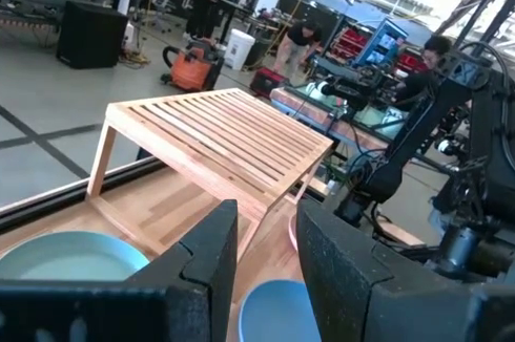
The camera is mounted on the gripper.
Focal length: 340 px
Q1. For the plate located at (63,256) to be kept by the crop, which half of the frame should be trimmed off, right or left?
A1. Right

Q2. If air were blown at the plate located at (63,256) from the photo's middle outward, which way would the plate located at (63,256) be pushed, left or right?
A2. Left

